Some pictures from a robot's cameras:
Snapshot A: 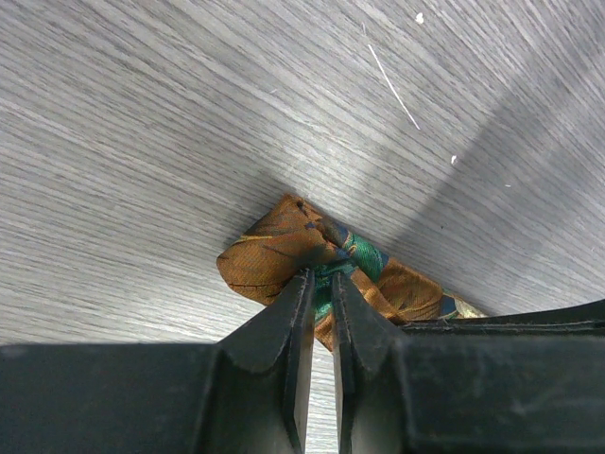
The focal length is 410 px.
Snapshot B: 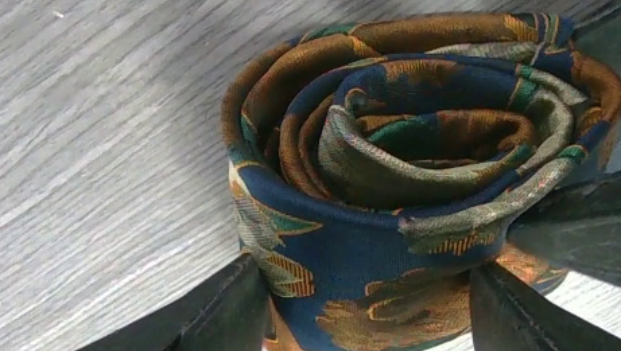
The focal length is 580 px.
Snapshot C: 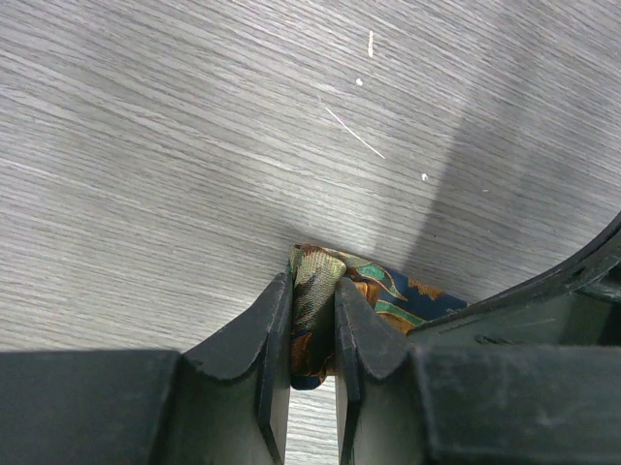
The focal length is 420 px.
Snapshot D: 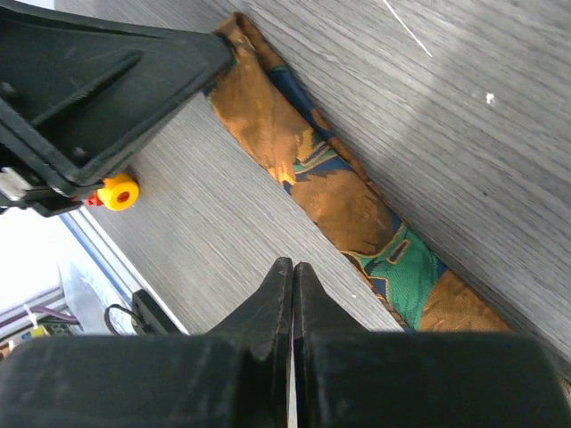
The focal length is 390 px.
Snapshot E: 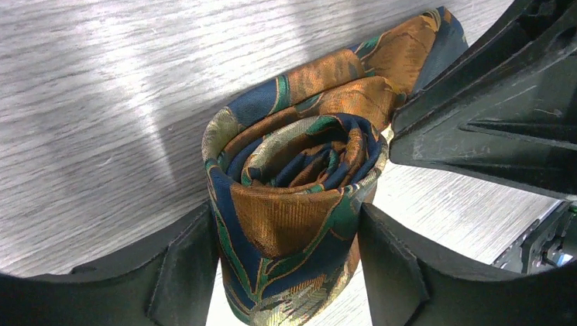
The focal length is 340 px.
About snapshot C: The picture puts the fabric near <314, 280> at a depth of 13 cm.
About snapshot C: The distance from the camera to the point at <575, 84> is 22 cm.
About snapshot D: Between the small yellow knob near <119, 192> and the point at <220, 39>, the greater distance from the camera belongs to the small yellow knob near <119, 192>.
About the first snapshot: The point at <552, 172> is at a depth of 18 cm.
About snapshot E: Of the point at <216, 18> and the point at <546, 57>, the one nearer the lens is the point at <546, 57>.
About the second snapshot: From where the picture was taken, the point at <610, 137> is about 12 cm away.
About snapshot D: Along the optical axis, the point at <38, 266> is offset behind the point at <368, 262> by 40 cm.
